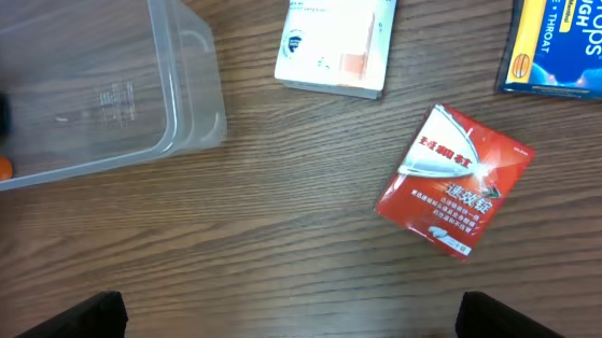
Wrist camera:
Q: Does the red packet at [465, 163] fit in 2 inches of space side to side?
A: No
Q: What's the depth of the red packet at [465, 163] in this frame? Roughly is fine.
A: 9 inches
